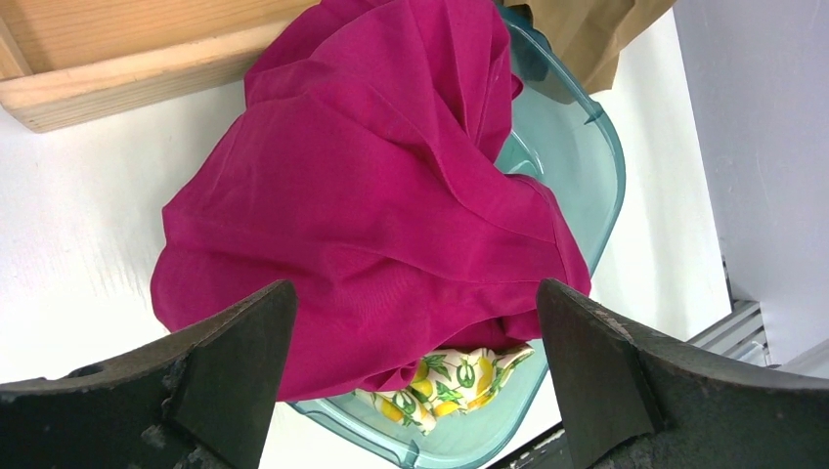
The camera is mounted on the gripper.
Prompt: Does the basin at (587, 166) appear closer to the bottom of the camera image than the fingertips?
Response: No.

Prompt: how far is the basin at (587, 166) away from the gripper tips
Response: 0.345 m.

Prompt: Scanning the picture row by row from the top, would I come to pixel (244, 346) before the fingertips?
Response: No.

